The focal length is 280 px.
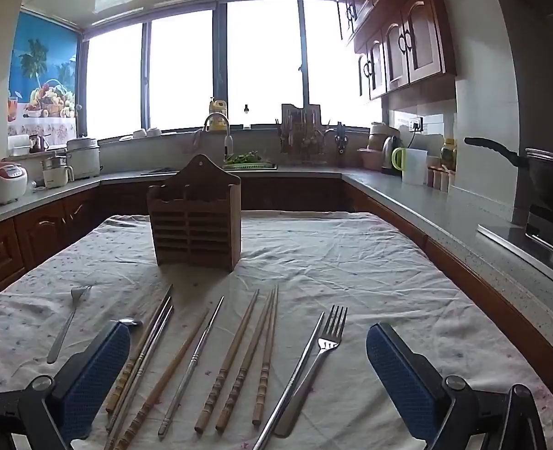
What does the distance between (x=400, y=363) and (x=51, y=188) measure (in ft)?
6.065

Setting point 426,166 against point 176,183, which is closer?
point 176,183

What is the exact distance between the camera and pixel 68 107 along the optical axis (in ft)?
5.940

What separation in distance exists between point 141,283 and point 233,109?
1.964 m

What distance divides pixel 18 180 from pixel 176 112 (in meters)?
1.424

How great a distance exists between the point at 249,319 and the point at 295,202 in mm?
1216

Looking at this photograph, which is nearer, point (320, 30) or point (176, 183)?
point (176, 183)

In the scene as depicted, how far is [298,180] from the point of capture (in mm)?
1477

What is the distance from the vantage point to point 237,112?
6.813 ft

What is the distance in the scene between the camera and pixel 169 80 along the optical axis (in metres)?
2.021

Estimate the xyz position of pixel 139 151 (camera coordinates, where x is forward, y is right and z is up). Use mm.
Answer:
(1979, -1057, 595)

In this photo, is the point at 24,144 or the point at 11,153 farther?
the point at 24,144

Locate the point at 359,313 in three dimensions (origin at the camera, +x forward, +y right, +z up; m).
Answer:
(0.333, 0.107, -0.109)

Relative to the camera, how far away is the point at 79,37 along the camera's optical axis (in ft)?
5.630

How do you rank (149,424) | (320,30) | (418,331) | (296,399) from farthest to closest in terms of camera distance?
(320,30) → (418,331) → (296,399) → (149,424)

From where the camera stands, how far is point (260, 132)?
6.335 feet

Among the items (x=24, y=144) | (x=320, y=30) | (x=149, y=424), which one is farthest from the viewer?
(x=320, y=30)

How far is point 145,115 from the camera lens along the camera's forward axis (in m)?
2.067

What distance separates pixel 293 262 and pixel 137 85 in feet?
7.608

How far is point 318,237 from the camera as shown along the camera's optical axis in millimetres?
614

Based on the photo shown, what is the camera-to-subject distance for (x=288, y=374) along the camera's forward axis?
0.237 m

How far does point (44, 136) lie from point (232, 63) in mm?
1614

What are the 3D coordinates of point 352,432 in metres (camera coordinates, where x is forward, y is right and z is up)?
(0.168, 0.063, -0.157)
